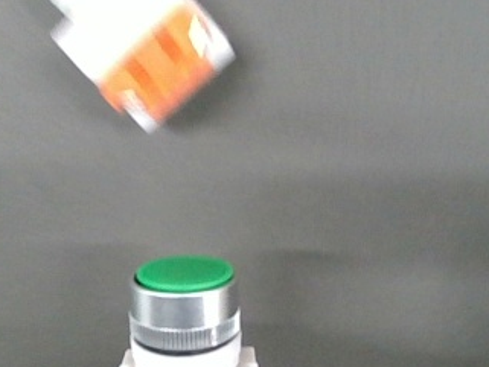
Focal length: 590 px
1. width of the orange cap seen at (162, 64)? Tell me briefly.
2.0 centimeters wide.
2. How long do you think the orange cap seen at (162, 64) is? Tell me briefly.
About 3.4 centimeters, I think.
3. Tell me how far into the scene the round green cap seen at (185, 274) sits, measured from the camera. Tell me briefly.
Somewhere near 14.6 centimeters.
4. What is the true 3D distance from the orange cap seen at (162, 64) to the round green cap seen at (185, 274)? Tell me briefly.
Just about 6.3 centimeters.
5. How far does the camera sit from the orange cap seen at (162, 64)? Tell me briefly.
Roughly 16.8 centimeters.
